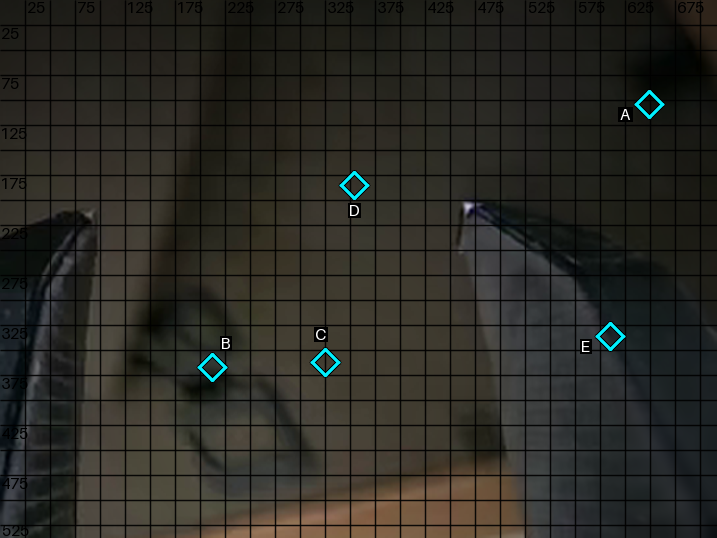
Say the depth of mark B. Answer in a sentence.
The z-distance from the camera to mark B is 5.6 in.

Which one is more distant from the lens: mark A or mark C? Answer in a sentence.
When mark A and mark C are compared by camera distance, the farther is mark C.

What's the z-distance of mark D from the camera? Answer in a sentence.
Along the camera's viewing axis, mark D is 4.4 in out.

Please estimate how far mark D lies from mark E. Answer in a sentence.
Mark D and mark E sit about 1.7 in from each other.

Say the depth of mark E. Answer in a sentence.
Relative to the camera, mark E sits at a depth of 2.9 in.

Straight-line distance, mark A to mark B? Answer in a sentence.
Between mark A and mark B, the distance is 2.8 in.

